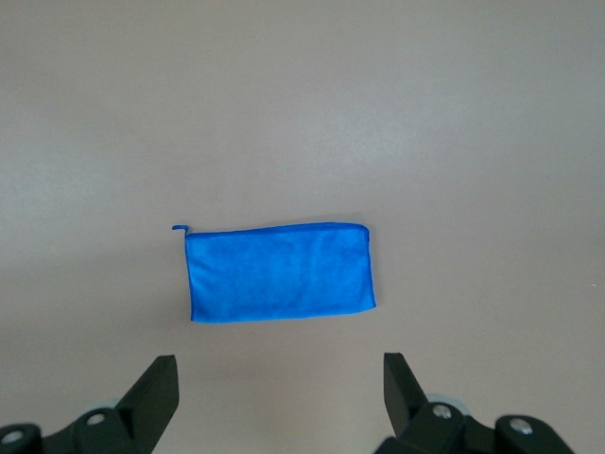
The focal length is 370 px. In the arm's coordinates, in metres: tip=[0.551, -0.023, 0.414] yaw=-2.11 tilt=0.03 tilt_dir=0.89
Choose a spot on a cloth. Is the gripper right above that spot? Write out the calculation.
Cloth: pixel (301, 270)
Where the gripper would land: (304, 236)
Gap right in the image ≈ -0.005 m
Gap up in the image ≈ -0.053 m
Image right, in the arm's axes = (cos(yaw), sin(yaw)) = (cos(-2.11), sin(-2.11)) = (-0.513, -0.858)
Image up, in the arm's axes = (-sin(yaw), cos(yaw)) = (0.858, -0.513)
Move = gap right × image right + gap up × image up = -0.005 × (-0.513, -0.858) + (-0.053) × (0.858, -0.513) = (-0.043, 0.031) m
Target = tip + move = (0.551, -0.023) + (-0.043, 0.031) = (0.508, 0.008) m
Distance to move = √((-0.043)² + 0.031²) = 0.053 m
Lined up (within 0.02 m)? 0.053 ≥ 0.02, so no
